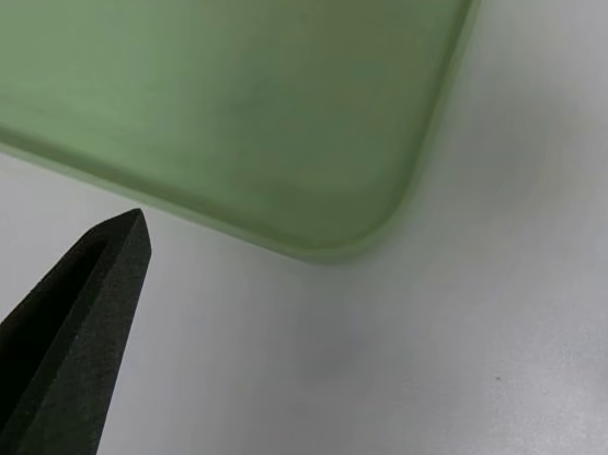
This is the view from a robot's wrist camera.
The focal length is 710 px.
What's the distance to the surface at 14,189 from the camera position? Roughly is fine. around 28 centimeters
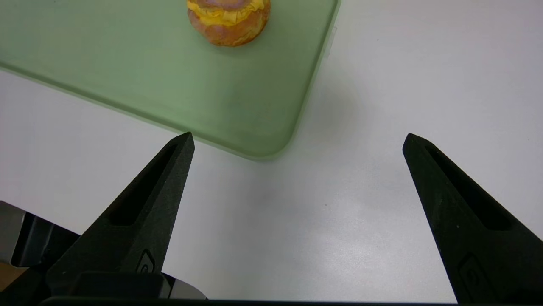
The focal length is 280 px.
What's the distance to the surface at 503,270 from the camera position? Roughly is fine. around 6 centimeters
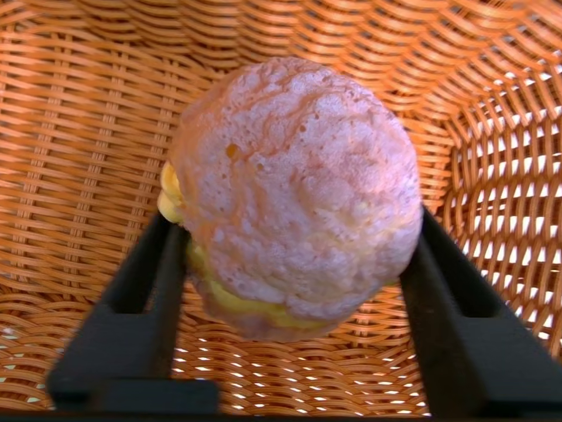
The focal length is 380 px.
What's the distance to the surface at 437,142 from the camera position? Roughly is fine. around 19 centimeters
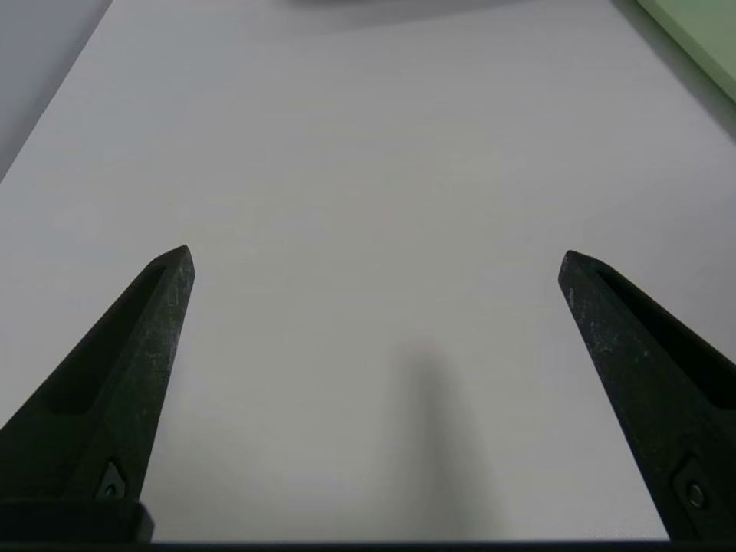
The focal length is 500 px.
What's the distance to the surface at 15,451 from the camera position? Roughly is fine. around 6 centimeters
